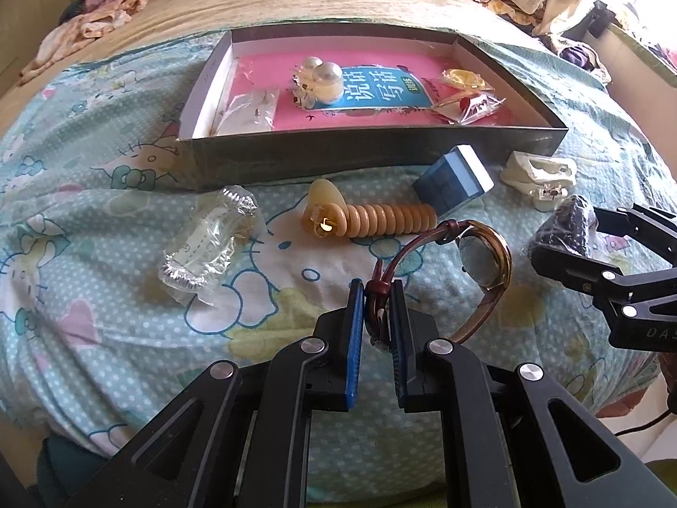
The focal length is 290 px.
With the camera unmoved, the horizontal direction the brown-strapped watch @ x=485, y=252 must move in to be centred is left.
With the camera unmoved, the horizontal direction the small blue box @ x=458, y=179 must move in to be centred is left.
